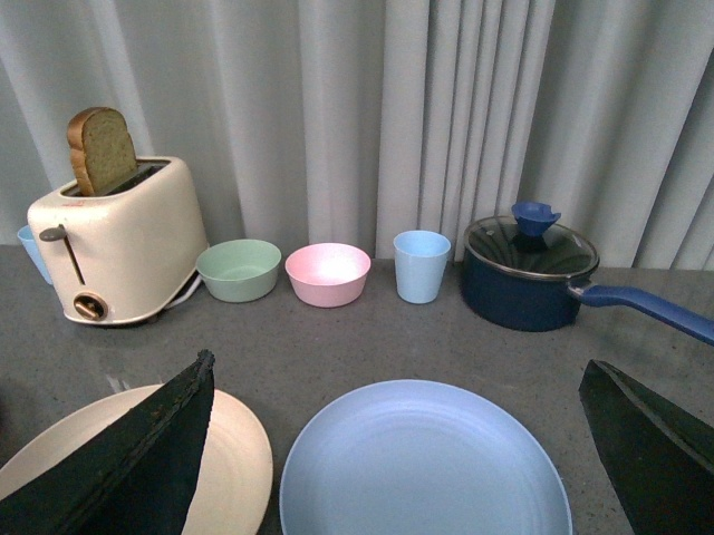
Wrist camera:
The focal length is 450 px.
Input: To set a sponge in the same half of the image as the part of the cream plate located at (229, 504), should the robot put it in the left or right half?
Output: Left
Input: Which way does the cream plate located at (229, 504) travel if it's shoved outward, away from the photo's middle, left or right?
Output: Left
